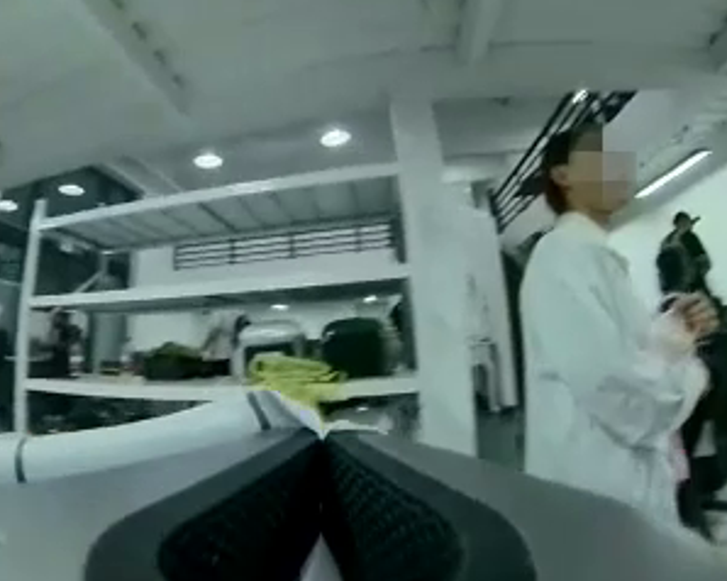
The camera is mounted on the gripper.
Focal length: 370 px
For the point at 179,74 versus the point at 1,169, the deeper object is the point at 1,169.
In camera coordinates, the point at 462,20 has a depth of 1.73 meters.
From the viewpoint of this photo, the point at 264,69 is 1.99 meters away.
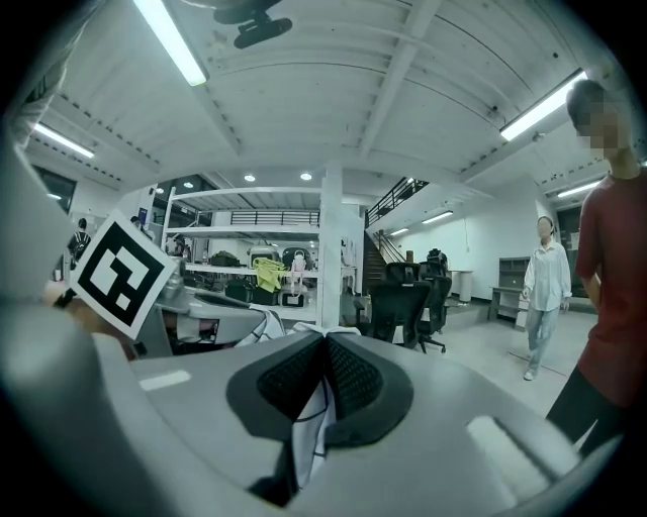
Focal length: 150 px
For the point at 400,175 versus the point at 246,326, the deeper object is the point at 400,175.
In camera coordinates, the point at 284,233 has a depth of 1.49 meters.
From the viewpoint of this photo, the point at 194,335 is 0.10 meters away.
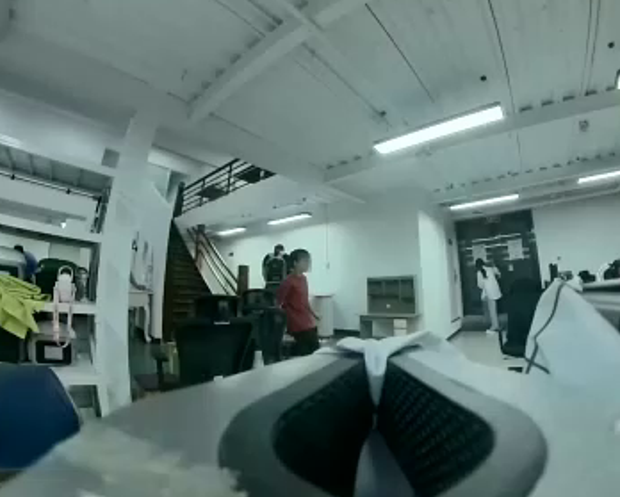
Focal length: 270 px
For the point at 326,285 versus the point at 546,170, the deeper object is the point at 326,285.
In camera coordinates, the point at 310,132 has a depth of 2.75 meters.
From the viewpoint of this photo, the point at 236,59 is 1.77 meters away.
